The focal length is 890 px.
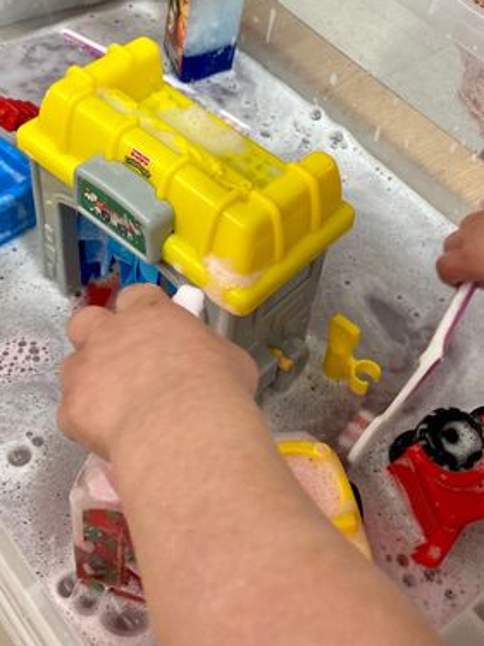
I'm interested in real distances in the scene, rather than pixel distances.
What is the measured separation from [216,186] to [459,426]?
20 centimetres

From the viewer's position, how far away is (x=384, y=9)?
74cm

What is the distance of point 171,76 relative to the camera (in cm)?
78

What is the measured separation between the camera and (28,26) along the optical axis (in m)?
0.81

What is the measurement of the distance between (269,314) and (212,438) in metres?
0.26

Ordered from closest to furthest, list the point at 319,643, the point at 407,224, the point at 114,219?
the point at 319,643 → the point at 114,219 → the point at 407,224

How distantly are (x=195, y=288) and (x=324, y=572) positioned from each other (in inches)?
8.6

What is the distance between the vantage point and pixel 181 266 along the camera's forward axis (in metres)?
0.50

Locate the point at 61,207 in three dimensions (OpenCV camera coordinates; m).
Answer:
(-0.12, -0.07, 0.57)

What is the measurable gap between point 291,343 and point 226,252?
14 centimetres

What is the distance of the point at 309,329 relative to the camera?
66 centimetres

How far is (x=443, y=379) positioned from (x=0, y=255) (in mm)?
337

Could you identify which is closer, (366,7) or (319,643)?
(319,643)

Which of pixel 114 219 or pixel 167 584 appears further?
pixel 114 219

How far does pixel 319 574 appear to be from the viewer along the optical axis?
0.27m

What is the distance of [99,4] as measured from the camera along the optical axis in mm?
846

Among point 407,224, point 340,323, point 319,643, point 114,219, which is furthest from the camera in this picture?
point 407,224

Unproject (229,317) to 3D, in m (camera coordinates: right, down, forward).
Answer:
(-0.01, 0.00, 0.51)

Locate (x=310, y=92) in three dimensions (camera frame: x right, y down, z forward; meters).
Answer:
(0.06, -0.21, 0.81)

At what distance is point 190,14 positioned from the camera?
28.8 inches

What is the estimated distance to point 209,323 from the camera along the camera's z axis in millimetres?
527

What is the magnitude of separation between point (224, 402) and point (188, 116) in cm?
31
